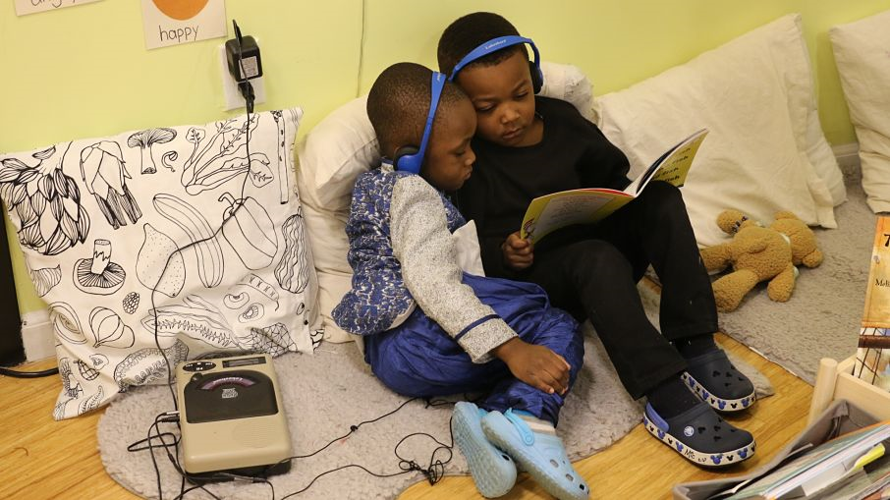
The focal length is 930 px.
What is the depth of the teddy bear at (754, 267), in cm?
193.1
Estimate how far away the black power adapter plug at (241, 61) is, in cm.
162.2
